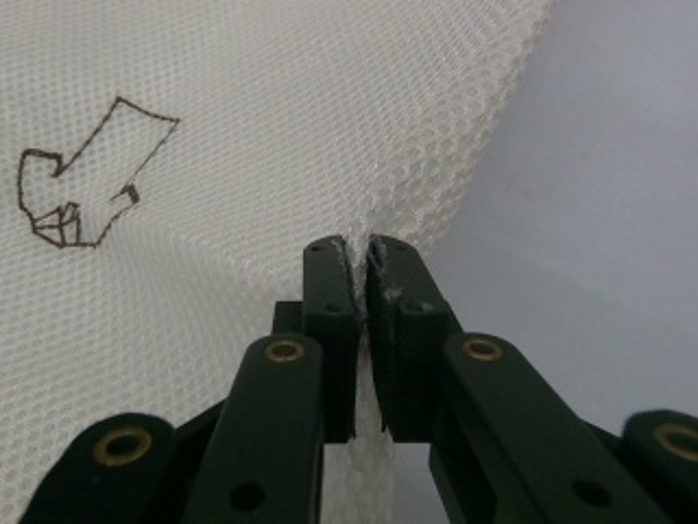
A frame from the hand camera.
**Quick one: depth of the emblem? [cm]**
17.5 centimeters

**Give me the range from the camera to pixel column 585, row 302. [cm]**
14.1 centimeters

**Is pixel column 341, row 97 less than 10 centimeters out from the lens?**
no

